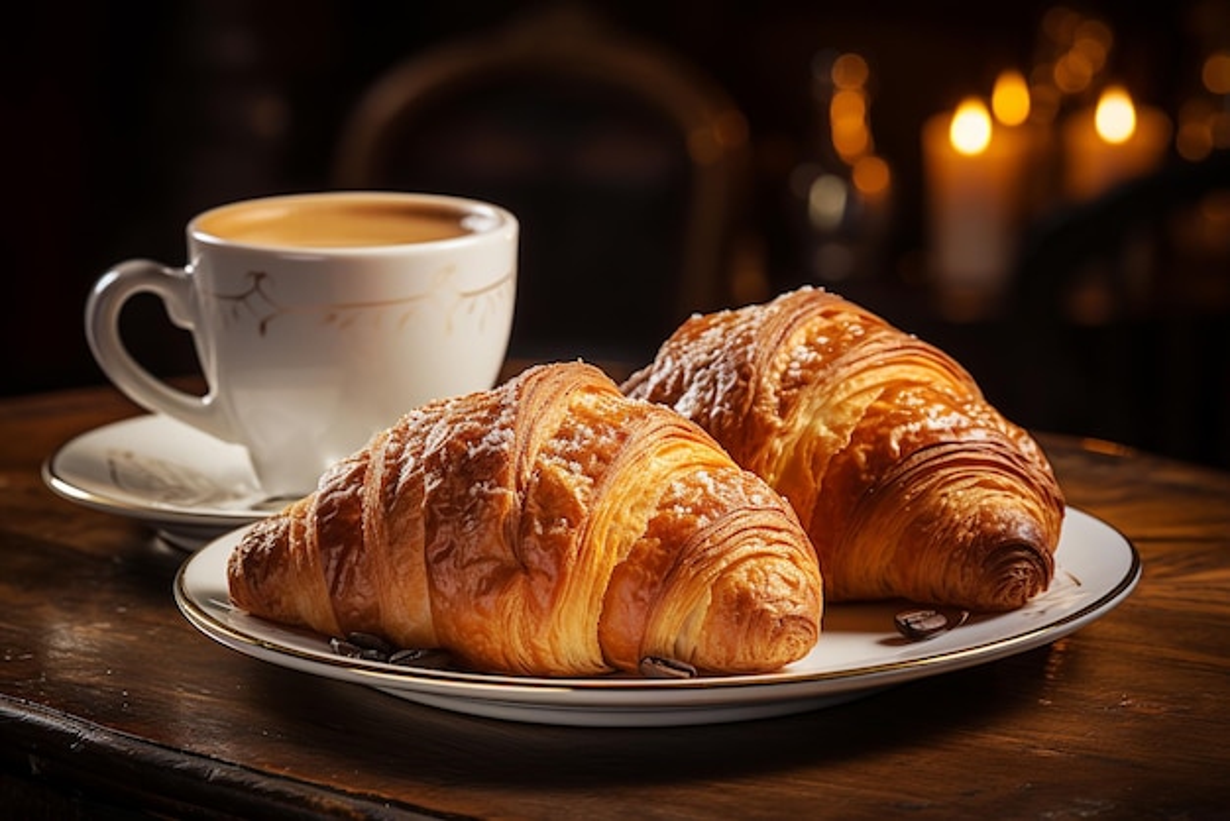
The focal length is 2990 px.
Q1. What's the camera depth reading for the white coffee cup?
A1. approximately 83.2 centimeters

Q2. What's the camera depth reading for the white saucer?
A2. approximately 85.4 centimeters

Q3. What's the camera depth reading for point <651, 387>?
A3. approximately 75.9 centimeters

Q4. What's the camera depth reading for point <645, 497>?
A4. approximately 68.1 centimeters

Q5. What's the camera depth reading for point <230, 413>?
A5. approximately 86.1 centimeters

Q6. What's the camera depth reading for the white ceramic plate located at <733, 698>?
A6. approximately 64.8 centimeters

